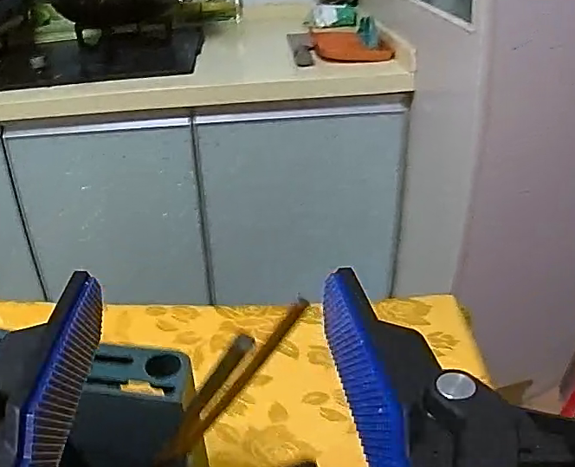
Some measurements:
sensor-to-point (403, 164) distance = 983 mm
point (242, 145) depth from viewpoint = 930 mm
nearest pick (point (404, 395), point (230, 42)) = point (404, 395)
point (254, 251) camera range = 1057 mm
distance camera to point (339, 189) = 998 mm
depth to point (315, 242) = 1058 mm
